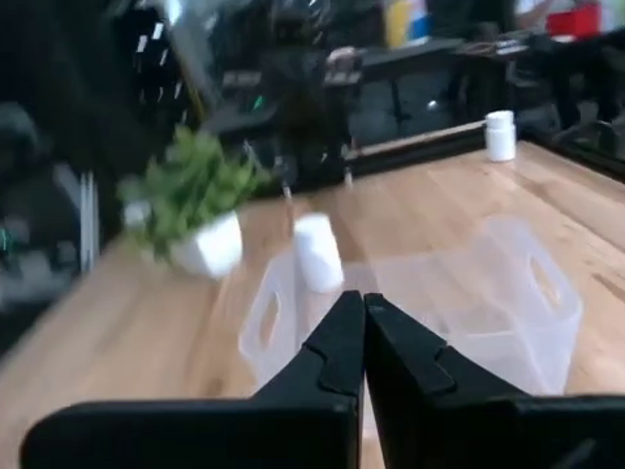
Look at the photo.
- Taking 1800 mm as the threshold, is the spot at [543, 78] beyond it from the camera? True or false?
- True
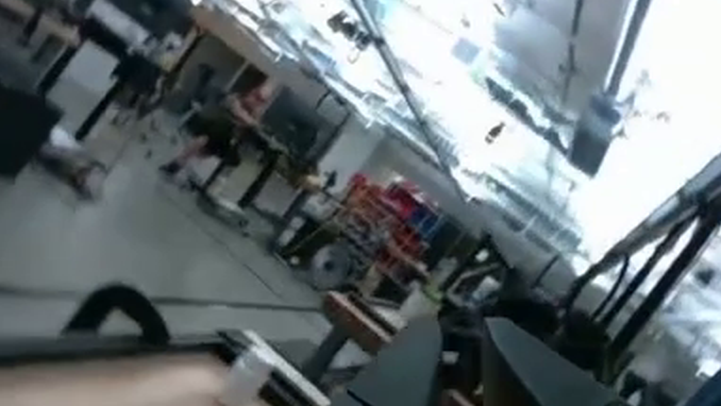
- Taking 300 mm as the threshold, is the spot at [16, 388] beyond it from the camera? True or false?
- True
